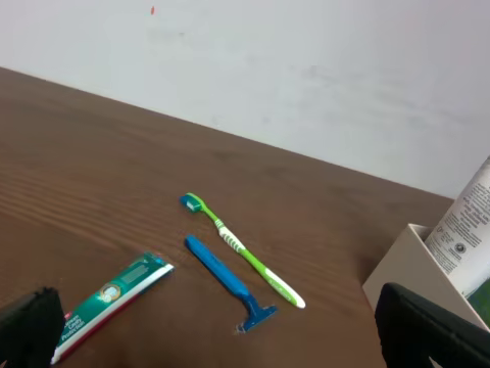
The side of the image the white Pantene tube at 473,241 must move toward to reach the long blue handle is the left.
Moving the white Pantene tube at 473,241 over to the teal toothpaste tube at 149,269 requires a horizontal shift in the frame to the left.
